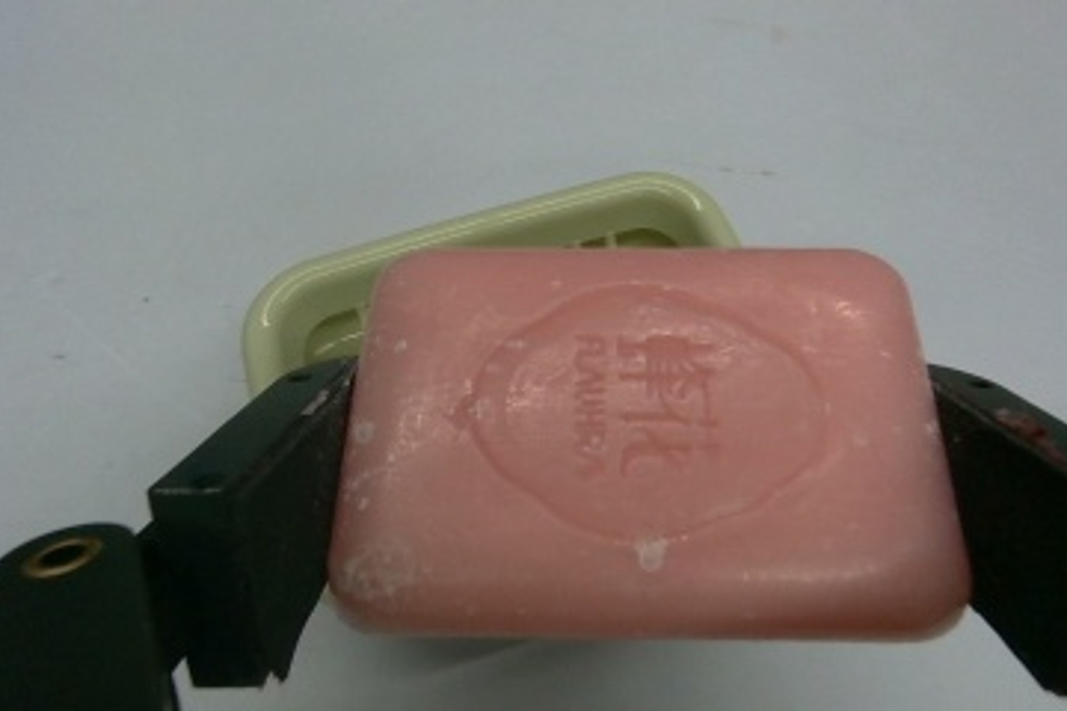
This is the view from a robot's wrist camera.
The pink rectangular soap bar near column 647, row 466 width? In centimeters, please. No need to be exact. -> 5
